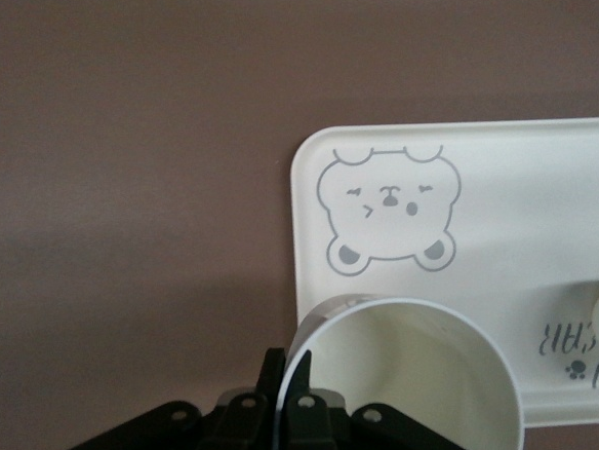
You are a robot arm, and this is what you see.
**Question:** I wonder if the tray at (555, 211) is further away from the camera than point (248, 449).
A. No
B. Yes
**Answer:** B

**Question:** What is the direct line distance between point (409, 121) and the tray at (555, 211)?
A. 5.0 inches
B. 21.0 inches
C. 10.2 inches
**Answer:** A

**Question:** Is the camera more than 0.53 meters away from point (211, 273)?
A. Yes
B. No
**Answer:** B

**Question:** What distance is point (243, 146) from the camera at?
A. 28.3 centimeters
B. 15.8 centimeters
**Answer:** A

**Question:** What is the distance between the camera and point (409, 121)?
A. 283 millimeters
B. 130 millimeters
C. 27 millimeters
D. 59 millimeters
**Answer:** A

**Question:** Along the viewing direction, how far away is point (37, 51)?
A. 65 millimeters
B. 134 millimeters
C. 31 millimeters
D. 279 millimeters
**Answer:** D

